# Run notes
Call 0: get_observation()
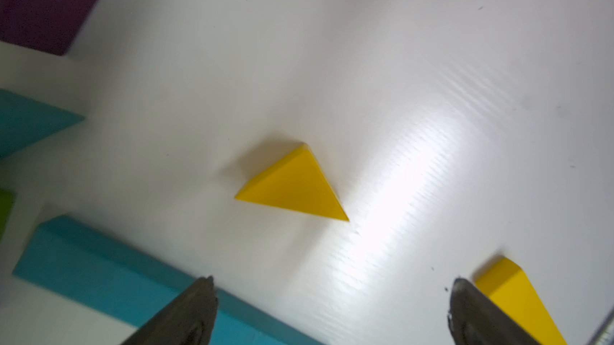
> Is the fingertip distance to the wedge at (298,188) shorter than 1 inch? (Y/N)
N
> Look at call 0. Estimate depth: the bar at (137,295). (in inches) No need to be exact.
The bar at (137,295) lies at roughly 5 inches from the camera.
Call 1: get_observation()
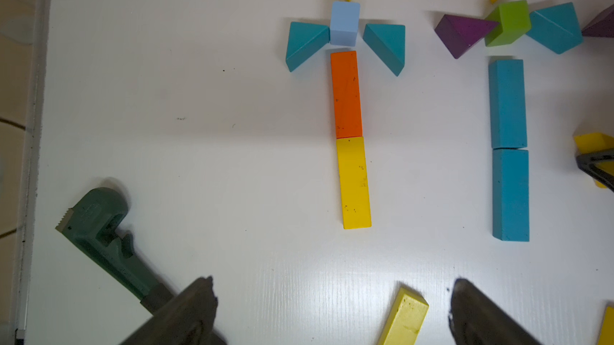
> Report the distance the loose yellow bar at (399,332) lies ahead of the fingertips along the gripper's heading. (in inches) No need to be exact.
In the gripper's forward direction, the gap from the tips to the loose yellow bar at (399,332) measures 3 inches.
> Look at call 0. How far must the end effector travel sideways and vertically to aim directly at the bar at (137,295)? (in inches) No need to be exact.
For the TCP to aim directly at the bar at (137,295), the required in-plane correction is 4 inches to the left and 1 inch down.
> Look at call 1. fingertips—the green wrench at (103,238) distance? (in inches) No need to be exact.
The green wrench at (103,238) lies roughly 11 inches from the fingertips.
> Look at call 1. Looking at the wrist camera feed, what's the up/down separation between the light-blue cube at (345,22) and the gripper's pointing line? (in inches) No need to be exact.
According to the wrist camera, the light-blue cube at (345,22) sits relative to the claw's center line at 3 inches up.
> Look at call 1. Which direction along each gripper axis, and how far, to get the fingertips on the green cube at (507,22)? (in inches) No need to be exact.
The displacement from the fingertips to the green cube at (507,22) in the end-effector frame is 7 inches to the right, 4 inches up and 9 inches forward.
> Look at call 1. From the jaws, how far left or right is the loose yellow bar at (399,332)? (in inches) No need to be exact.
The horizontal offset in the image from the tool tip to the loose yellow bar at (399,332) is 3 inches to the right.
